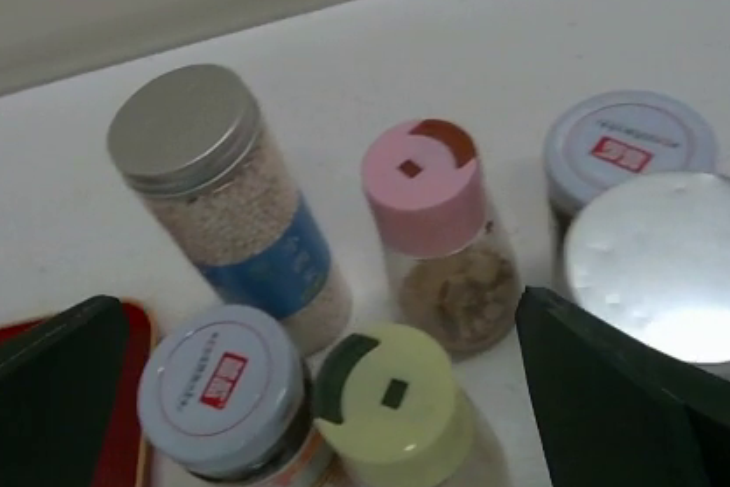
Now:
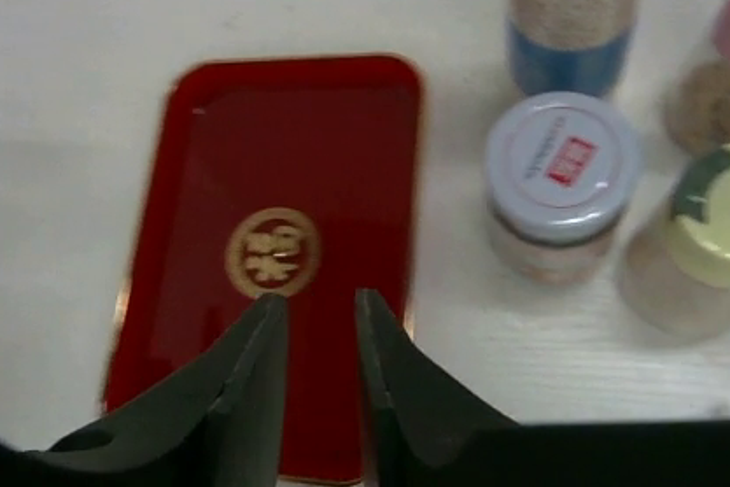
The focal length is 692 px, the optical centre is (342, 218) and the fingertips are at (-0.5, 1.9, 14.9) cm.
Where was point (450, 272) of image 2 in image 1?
out of view
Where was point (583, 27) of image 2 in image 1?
[224, 237]
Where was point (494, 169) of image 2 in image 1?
[146, 405]
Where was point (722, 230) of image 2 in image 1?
[358, 428]
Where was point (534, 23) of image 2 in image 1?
[184, 243]
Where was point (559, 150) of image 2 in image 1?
[213, 370]
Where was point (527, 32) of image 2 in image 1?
[188, 253]
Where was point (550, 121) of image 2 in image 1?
[205, 340]
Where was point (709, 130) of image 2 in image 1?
[434, 316]
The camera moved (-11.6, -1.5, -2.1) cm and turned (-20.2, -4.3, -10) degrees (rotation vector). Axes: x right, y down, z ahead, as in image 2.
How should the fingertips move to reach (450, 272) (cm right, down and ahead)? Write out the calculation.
Match in image 1: out of view, so can't triangulate
Depth by eye ≈ 36.9 cm
Right of the camera = (x - centre x) * depth / focal length = (450 - 342) * 36.9 / 692 = 5.8 cm
Down from the camera = (y - centre y) * depth / focal length = (272 - 218) * 36.9 / 692 = 2.9 cm
Offset = (right, down, depth) - fingertips = (5.8, 2.9, 36.9) - (-0.5, 1.9, 14.9) = (6.3, 1.0, 22.0) cm
Would closing now pinch that exact spot? no
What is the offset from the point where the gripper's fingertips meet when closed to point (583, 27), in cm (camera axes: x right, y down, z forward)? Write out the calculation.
Match in image 1: (224, 237)
Lens distortion: small
Without the rotation = (224, 237) rotated by (20.2, 4.3, 10) degrees = (292, -31)
Shift in x = 292 - 583 = -291 px
Pixels from centre = 292 - 342 = -50 px
Depth = (focal length * move right - pixels from centre * move ahead) / shift = (692 * (-11.6) - (-50) * (-2.1)) / (-291) = (-8027.2 - 105) / (-291) = -8132.2 / (-291) = 27.9 cm
Right of the camera = (x - centre x) * depth / focal length = (583 - 342) * 27.9 / 692 = 9.7 cm
Down from the camera = (y - centre y) * depth / focal length = (27 - 218) * 27.9 / 692 = -7.7 cm
Offset = (right, down, depth) - fingertips = (9.7, -7.7, 27.9) - (-0.5, 1.9, 14.9) = (10.2, -9.6, 13.0) cm
Would closing now pinch that exact spot? no
